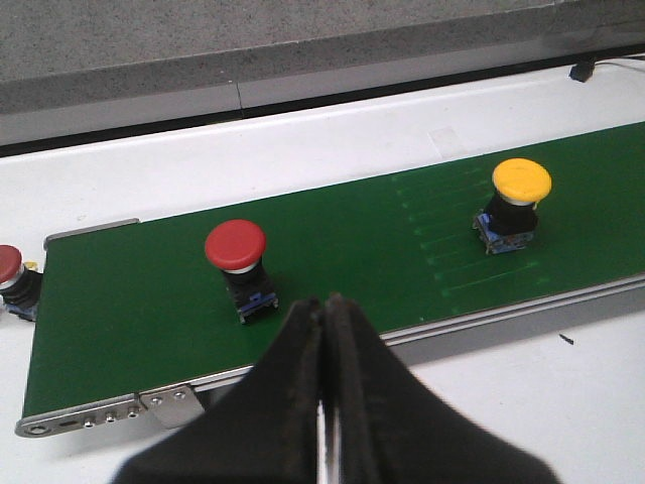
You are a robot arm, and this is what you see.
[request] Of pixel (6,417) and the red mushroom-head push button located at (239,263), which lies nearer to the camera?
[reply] The red mushroom-head push button located at (239,263).
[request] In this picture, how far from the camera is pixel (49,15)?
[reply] 0.579 m.
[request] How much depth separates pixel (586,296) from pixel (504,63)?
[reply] 0.258 m.
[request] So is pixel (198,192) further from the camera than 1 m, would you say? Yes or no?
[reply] No.
